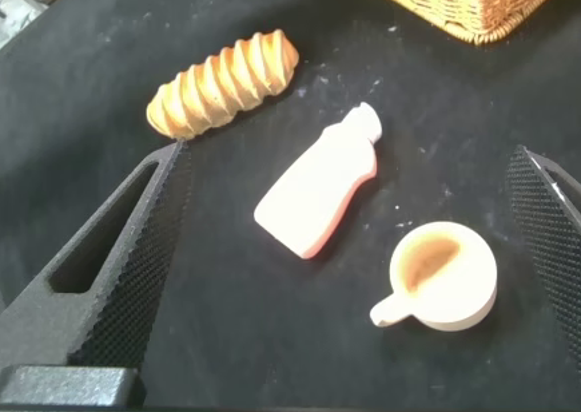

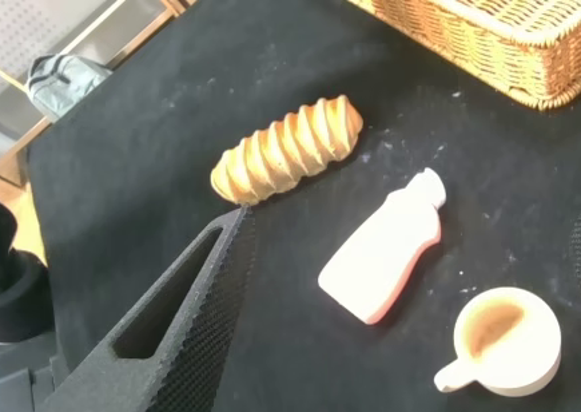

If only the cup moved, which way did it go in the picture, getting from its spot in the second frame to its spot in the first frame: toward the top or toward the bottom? toward the top
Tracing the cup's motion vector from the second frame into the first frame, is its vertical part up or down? up
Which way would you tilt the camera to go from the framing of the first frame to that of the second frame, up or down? up
